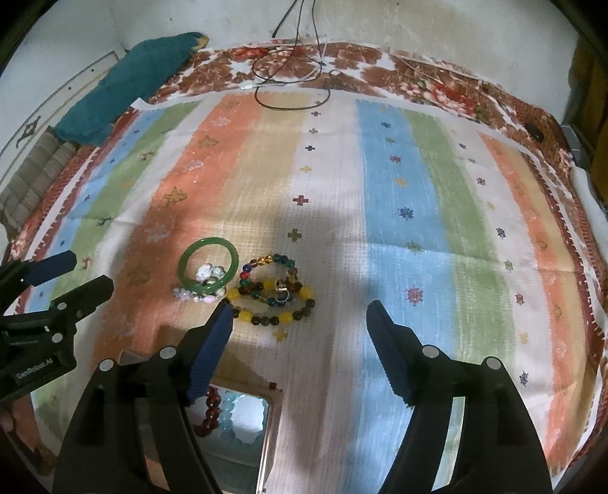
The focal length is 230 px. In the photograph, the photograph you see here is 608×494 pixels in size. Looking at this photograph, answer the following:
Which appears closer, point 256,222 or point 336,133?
point 256,222

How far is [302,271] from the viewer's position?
0.25m

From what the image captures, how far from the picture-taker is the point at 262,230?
27.5cm

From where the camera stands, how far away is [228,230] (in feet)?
0.91

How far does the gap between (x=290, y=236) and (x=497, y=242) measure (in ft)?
1.03

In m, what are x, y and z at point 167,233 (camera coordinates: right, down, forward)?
(-0.181, -0.021, 0.275)

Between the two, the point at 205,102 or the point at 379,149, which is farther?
the point at 205,102

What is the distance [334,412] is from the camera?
17.6 cm

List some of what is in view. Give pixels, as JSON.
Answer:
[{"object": "open box", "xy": [274, 418]}, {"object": "dark red bead bracelet", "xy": [211, 410]}, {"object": "green bangle", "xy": [209, 241]}]

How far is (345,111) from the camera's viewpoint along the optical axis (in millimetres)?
417

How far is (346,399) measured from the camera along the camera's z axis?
0.595ft

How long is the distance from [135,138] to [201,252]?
419 millimetres

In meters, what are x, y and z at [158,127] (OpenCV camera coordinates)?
(-0.346, -0.291, 0.423)

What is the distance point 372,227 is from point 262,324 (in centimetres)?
16.9

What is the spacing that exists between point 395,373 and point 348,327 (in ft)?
0.48

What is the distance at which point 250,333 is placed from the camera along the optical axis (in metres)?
0.22

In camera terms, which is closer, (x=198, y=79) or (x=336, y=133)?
(x=336, y=133)

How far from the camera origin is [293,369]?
7.91 inches
